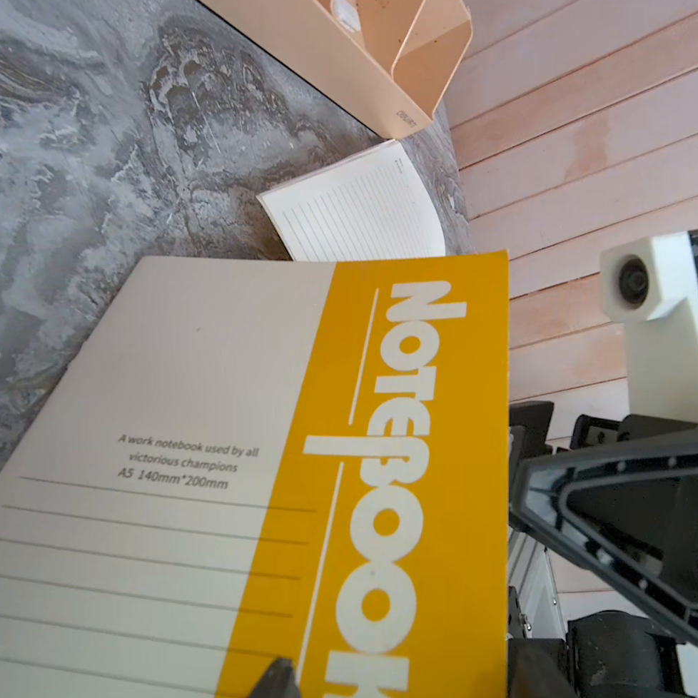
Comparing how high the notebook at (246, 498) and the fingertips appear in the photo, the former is higher.
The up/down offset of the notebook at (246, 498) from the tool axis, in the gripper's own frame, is 0.012 meters up.
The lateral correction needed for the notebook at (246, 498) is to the left.
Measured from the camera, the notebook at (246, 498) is 0.123 meters away.
